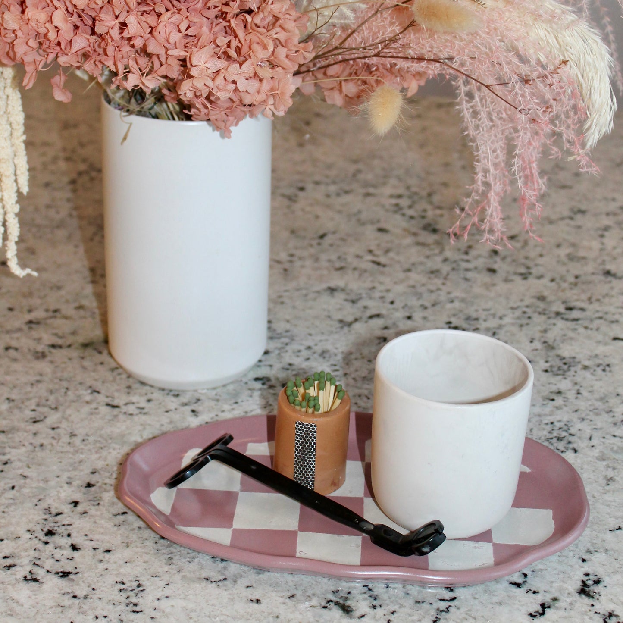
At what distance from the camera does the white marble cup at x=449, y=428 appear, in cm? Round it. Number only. 72
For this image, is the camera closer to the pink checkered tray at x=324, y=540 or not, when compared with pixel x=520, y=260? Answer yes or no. yes
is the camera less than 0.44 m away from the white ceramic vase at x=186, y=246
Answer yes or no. no
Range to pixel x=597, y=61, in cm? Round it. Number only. 76
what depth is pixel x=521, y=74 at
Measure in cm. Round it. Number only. 79
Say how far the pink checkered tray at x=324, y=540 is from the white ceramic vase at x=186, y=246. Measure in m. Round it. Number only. 0.22
